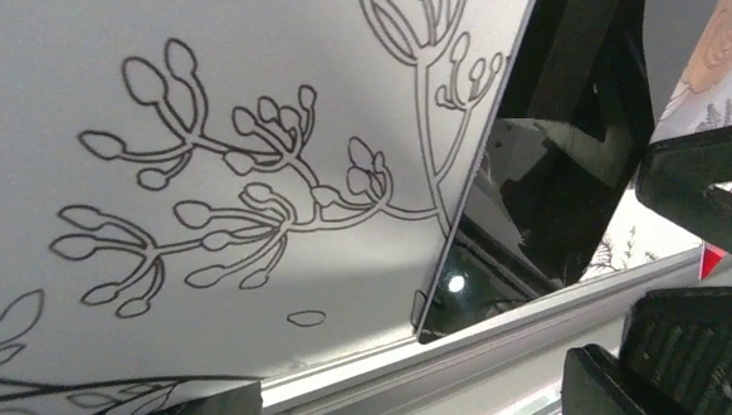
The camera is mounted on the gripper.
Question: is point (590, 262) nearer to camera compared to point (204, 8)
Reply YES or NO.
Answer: NO

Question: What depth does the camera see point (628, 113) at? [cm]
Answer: 10.0

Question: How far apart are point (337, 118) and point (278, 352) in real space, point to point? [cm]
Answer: 3.6

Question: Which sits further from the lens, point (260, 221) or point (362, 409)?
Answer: point (362, 409)

